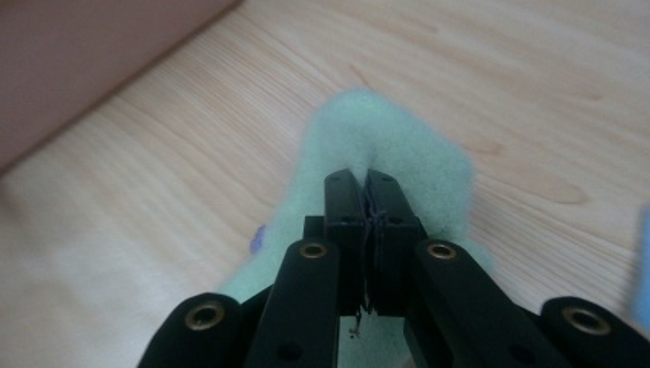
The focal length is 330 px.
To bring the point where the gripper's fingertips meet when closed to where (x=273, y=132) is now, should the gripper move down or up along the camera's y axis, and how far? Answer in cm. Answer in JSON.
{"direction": "up", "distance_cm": 3.5}

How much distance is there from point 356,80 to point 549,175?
0.114 meters

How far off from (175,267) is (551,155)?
0.625ft

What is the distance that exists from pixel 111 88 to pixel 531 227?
244mm

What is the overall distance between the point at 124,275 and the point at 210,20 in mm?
176

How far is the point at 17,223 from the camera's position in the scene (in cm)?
17.1

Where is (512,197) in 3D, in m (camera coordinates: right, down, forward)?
(0.089, 0.006, 0.157)

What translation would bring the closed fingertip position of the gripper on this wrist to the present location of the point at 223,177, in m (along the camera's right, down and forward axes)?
(-0.062, -0.010, 0.062)

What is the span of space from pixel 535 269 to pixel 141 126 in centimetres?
21.6

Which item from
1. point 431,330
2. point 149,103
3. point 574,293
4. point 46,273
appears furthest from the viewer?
point 149,103

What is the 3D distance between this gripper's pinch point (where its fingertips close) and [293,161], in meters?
0.070

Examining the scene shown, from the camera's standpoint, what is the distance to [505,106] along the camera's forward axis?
18.2 cm

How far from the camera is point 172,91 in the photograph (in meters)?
0.206

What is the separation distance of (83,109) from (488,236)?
23.4 centimetres

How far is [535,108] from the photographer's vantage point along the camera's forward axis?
0.590ft

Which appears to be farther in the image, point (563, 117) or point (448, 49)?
point (448, 49)

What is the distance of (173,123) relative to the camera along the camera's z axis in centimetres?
19.4

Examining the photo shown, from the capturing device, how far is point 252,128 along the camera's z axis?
188mm

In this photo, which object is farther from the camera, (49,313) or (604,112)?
(604,112)

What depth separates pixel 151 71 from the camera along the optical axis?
0.215 metres

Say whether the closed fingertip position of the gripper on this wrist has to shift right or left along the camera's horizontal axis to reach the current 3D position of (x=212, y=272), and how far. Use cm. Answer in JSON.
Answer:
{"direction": "left", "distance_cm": 6.0}

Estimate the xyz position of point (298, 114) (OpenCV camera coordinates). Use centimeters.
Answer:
(-1.5, -4.0, 19.1)

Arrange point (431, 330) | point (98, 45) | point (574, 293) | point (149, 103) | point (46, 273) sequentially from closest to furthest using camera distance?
1. point (431, 330)
2. point (574, 293)
3. point (46, 273)
4. point (98, 45)
5. point (149, 103)

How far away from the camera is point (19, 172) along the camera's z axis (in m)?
0.186

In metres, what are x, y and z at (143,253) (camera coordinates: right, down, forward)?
(-0.086, 0.033, 0.158)

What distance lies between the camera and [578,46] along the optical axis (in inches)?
7.80

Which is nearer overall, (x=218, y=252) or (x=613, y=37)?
(x=218, y=252)
